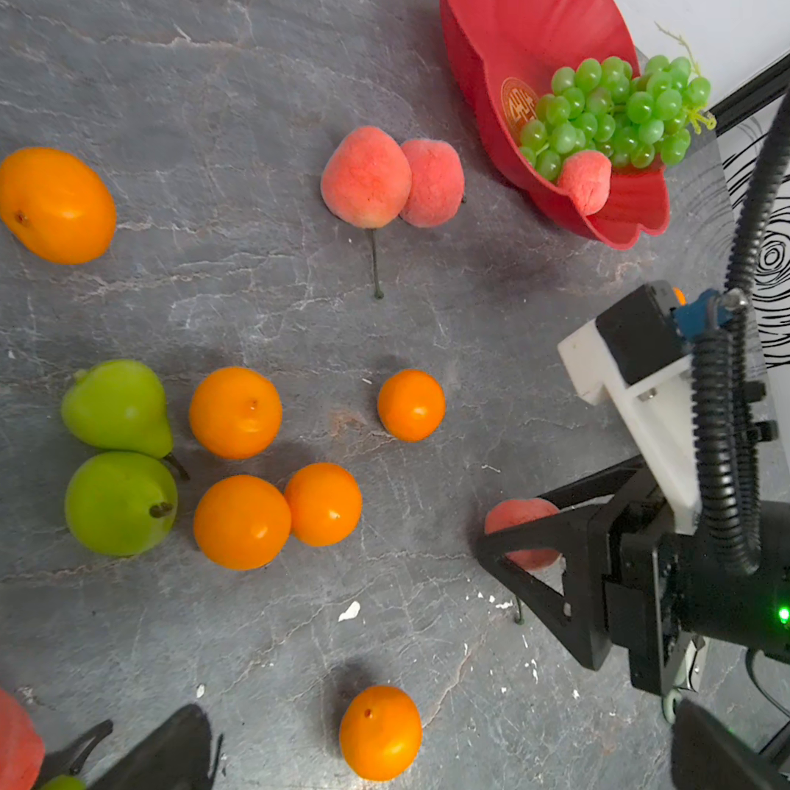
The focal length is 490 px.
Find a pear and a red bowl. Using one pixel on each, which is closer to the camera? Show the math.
Pear: pixel (117, 404), depth ≈ 15.8 cm
Red bowl: pixel (514, 37), depth ≈ 40.1 cm
Compare the depths: 15.8 < 40.1
Closer to the camera: pear
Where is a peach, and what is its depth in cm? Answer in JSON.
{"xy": [367, 181], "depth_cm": 23.2}
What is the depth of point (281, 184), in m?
0.24
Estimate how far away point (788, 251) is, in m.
0.69
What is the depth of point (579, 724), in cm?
30.2
